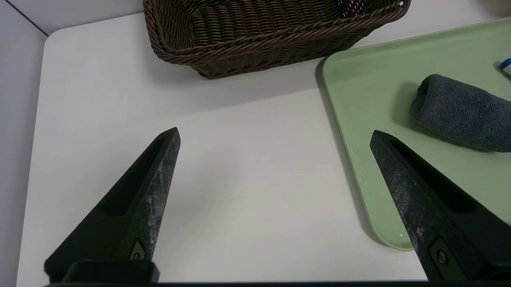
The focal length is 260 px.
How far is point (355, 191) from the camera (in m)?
0.313
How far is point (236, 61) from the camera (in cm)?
32.9
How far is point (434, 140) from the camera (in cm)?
32.4
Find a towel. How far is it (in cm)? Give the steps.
Position in the image: (463, 112)
Edge pixels: (455, 143), (475, 86)
Apparent size = √((475 − 455)² + (143 − 86)²) = 60 px
True size ≈ 6.9 cm
Depth = focal length × true size / apparent size = 260 × 6.9 / 60 = 29.9 cm
